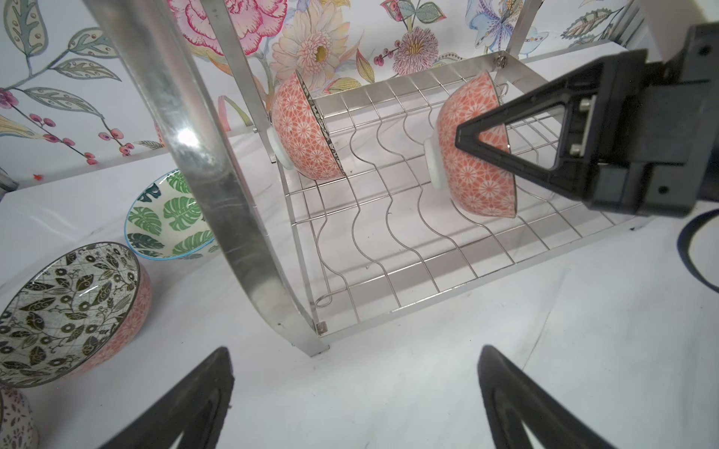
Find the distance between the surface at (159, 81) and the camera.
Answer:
about 8.3 cm
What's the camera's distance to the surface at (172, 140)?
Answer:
about 9.3 cm
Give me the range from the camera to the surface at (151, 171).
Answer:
about 38.8 cm
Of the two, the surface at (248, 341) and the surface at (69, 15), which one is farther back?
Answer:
the surface at (69, 15)
